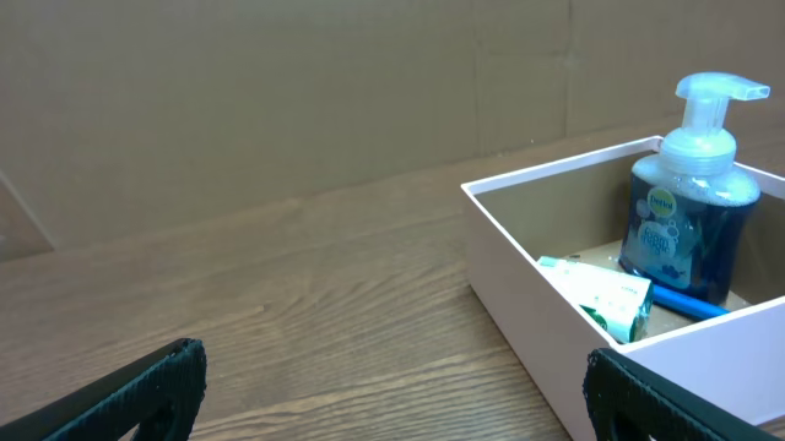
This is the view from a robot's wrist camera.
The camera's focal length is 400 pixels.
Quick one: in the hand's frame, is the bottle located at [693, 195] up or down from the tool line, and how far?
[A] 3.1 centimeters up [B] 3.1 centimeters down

B

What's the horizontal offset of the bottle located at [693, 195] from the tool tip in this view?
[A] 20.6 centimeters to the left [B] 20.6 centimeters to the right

B

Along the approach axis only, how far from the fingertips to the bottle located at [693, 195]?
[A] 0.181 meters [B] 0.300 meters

A

